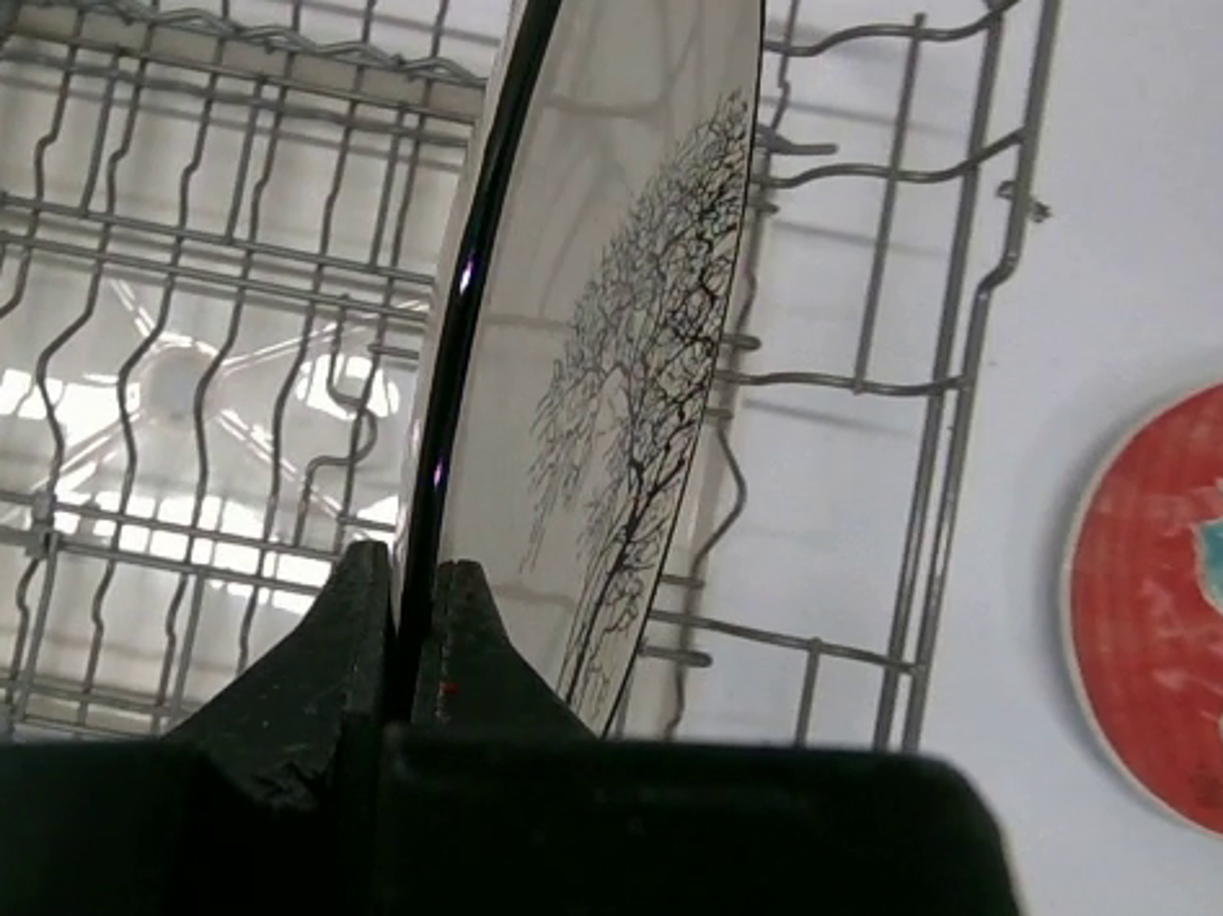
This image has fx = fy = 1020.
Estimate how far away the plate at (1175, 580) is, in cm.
45.6
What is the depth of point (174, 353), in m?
0.415
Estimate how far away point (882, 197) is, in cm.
48.0
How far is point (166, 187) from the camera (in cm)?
41.5
